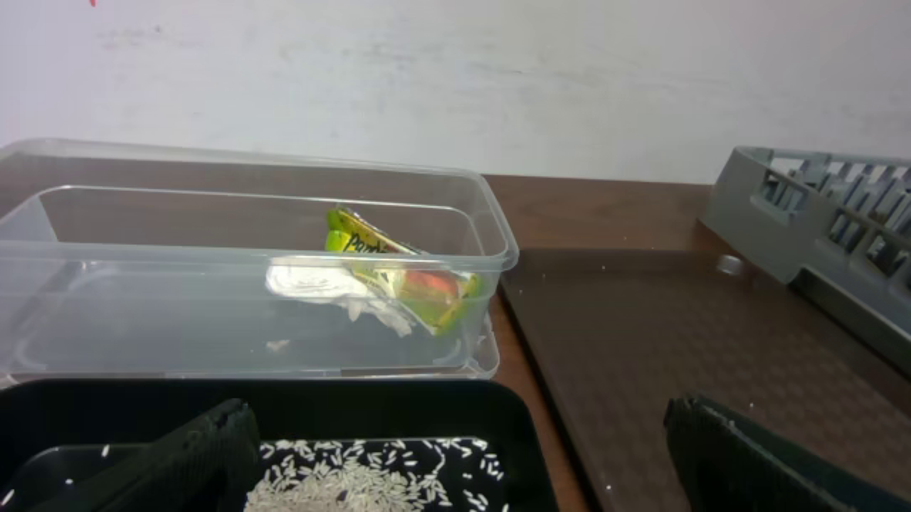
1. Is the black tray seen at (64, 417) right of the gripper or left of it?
Left, no doubt.
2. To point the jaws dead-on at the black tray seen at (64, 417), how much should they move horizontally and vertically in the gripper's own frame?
You'd move 7.9 inches to the left and 4.1 inches down.
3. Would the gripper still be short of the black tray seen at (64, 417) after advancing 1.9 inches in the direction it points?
Yes.
